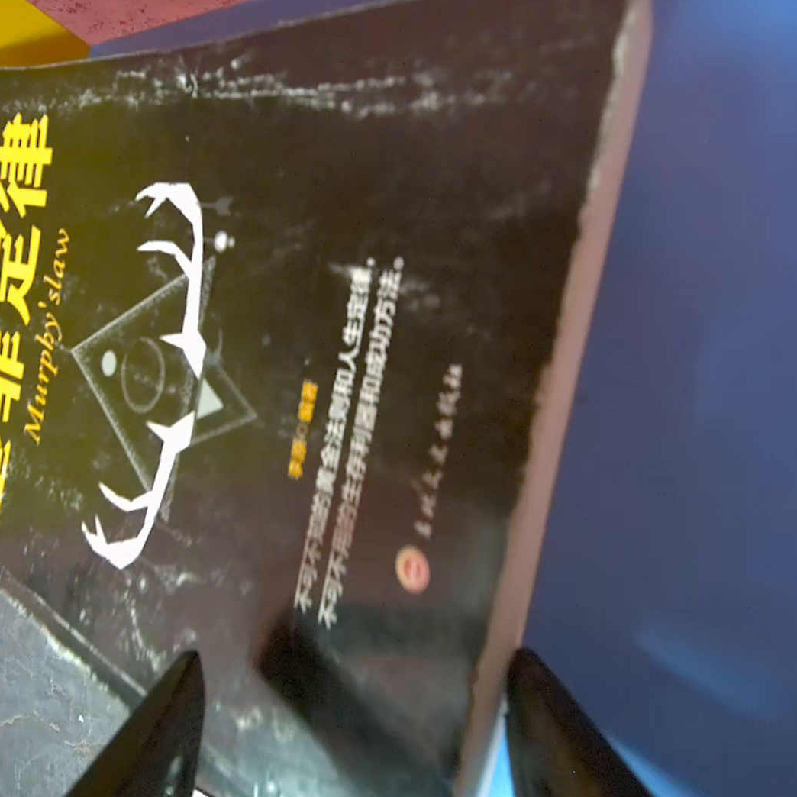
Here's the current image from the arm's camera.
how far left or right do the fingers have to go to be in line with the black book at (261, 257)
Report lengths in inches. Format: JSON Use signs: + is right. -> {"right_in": -0.6}
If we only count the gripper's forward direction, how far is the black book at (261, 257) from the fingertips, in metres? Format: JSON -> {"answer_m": 0.043}
